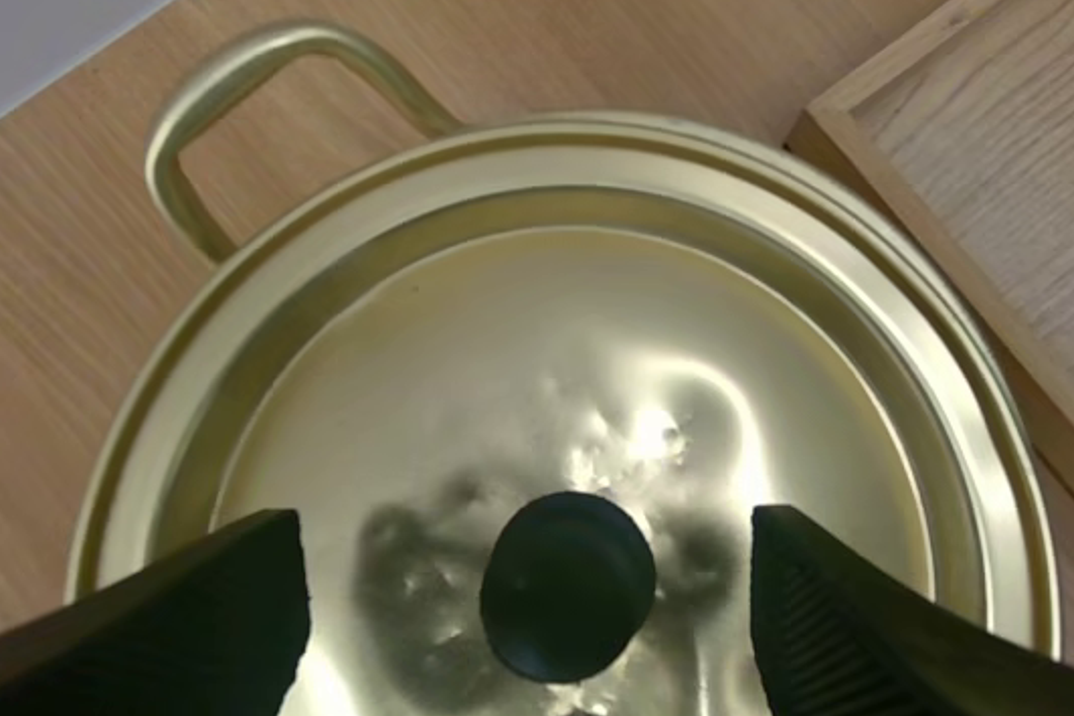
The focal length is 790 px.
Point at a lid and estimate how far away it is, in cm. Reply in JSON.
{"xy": [644, 314], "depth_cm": 14.8}
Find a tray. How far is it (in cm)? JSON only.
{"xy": [1048, 132], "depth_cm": 21.6}
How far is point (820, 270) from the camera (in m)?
0.148
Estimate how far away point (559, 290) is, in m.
0.149
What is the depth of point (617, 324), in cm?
14.7
